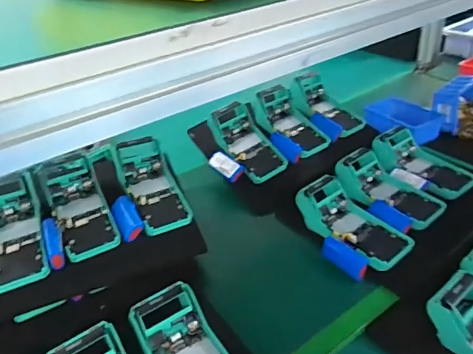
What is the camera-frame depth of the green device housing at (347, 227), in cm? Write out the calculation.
Opposite edges: (302, 188), (396, 264)
Physical size across the view ≈ 18.5 cm
Apparent size = sqrt((396 - 302)^2 + (264 - 188)^2) = 121 px
Focal length ≈ 420 px
Distance from the camera = focal length * physical size / apparent size = 420 * 18.5 / 121 = 64.2 cm
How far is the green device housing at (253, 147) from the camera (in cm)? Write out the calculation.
Opposite edges: (220, 109), (271, 178)
Physical size across the view ≈ 16.8 cm
Apparent size = sqrt((271 - 220)^2 + (178 - 109)^2) = 86 px
Distance from the camera = focal length * physical size / apparent size = 420 * 16.8 / 86 = 82.0 cm
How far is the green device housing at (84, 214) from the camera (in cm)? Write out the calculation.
Opposite edges: (60, 157), (96, 255)
Physical size across the view ≈ 15.9 cm
Apparent size = sqrt((96 - 60)^2 + (255 - 157)^2) = 104 px
Distance from the camera = focal length * physical size / apparent size = 420 * 15.9 / 104 = 64.2 cm
